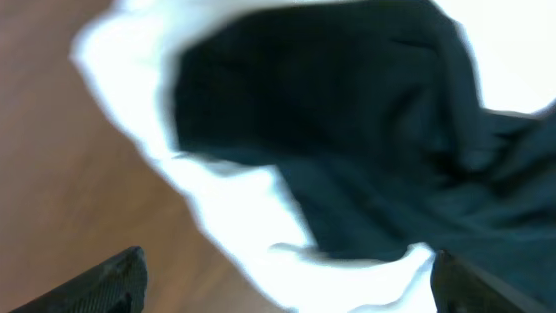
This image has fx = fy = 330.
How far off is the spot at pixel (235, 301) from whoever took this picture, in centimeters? Close to 21.0cm.
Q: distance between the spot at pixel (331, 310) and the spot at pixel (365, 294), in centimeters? Just about 2.3cm.
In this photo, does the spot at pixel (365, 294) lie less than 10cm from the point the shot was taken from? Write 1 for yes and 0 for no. 0
